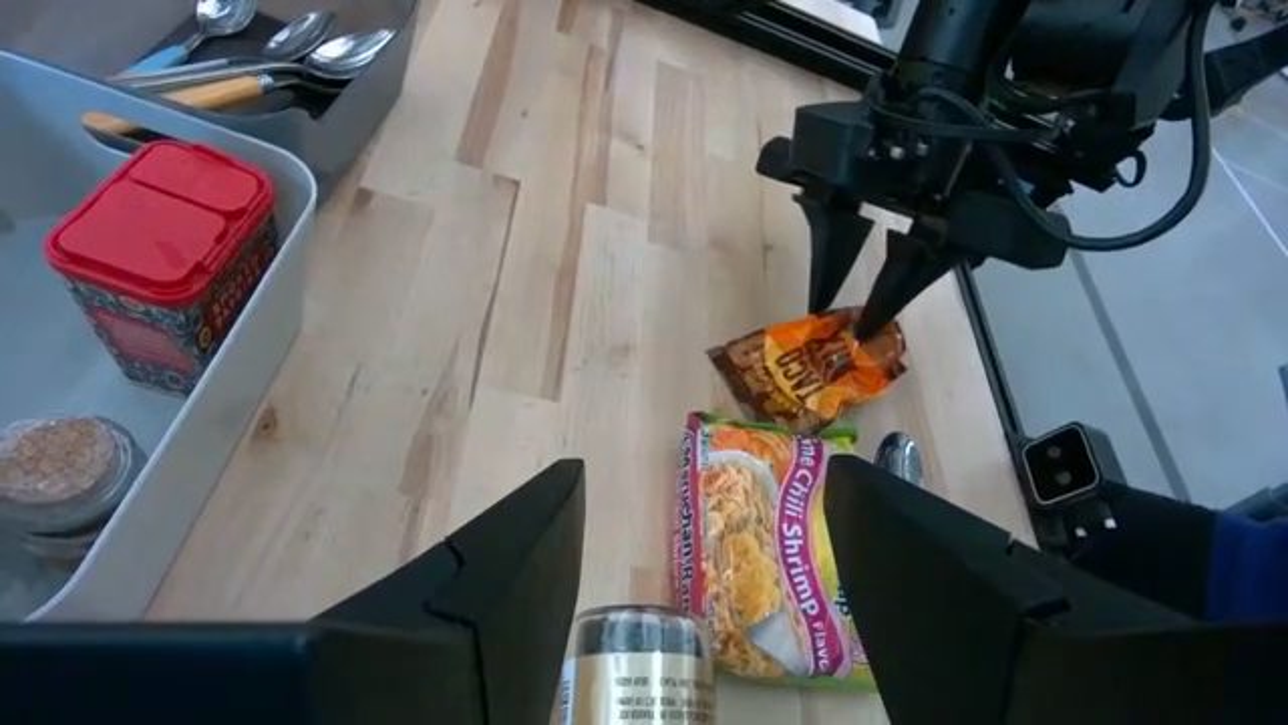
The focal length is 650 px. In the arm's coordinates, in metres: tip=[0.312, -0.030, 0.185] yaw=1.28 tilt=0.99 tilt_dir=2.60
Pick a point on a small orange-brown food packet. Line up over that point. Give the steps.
Small orange-brown food packet: pixel (797, 369)
Going straight down, the gripper lands at: (501, 673)
Gap right in the image ≈ 0.155 m
Gap up in the image ≈ 0.176 m
Image right, in the arm's axes = (cos(yaw), sin(yaw)) = (cos(1.28), sin(1.28)) = (0.287, 0.958)
Image up, in the arm's axes = (-sin(yaw), cos(yaw)) = (-0.958, 0.287)
Move = gap right · image right + gap up · image up = 0.155 · (0.287, 0.958) + 0.176 · (-0.958, 0.287) = (-0.124, 0.199) m
Goal = tip + move = (0.312, -0.030) + (-0.124, 0.199) = (0.188, 0.169) m
Length of the move = √((-0.124)² + 0.199²) = 0.234 m
Lined up before the move (within 0.02 m)? 0.234 ≥ 0.02, so no
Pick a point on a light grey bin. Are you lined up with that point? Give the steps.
Light grey bin: pixel (61, 375)
Going straight down, the gripper lands at: (501, 673)
Gap right in the image ≈ -0.191 m
Gap up in the image ≈ 0.098 m
Image right, in the arm's axes = (cos(yaw), sin(yaw)) = (cos(1.28), sin(1.28)) = (0.287, 0.958)
Image up, in the arm's axes = (-sin(yaw), cos(yaw)) = (-0.958, 0.287)
Move = gap right · image right + gap up · image up = -0.191 · (0.287, 0.958) + 0.098 · (-0.958, 0.287) = (-0.149, -0.155) m
Goal = tip + move = (0.312, -0.030) + (-0.149, -0.155) = (0.163, -0.185) m
Length of the move = √((-0.149)² + (-0.155)²) = 0.215 m
Lined up (within 0.02 m)? 0.215 ≥ 0.02, so no
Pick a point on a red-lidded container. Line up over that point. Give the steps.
Red-lidded container: pixel (164, 248)
Going straight down, the gripper lands at: (501, 673)
Gap right in the image ≈ -0.143 m
Gap up in the image ≈ 0.109 m
Image right, in the arm's axes = (cos(yaw), sin(yaw)) = (cos(1.28), sin(1.28)) = (0.287, 0.958)
Image up, in the arm's axes = (-sin(yaw), cos(yaw)) = (-0.958, 0.287)
Move = gap right · image right + gap up · image up = -0.143 · (0.287, 0.958) + 0.109 · (-0.958, 0.287) = (-0.145, -0.106) m
Goal = tip + move = (0.312, -0.030) + (-0.145, -0.106) = (0.167, -0.136) m
Length of the move = √((-0.145)² + (-0.106)²) = 0.180 m
Lined up before the move (within 0.02 m)? 0.180 ≥ 0.02, so no
